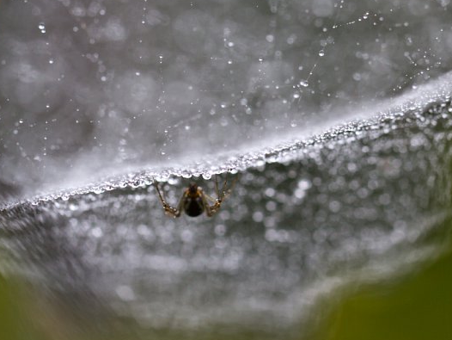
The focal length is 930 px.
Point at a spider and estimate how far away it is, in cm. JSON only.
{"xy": [198, 199], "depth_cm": 16.4}
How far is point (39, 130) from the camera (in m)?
0.168
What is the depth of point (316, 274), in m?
0.169
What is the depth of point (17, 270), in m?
0.164
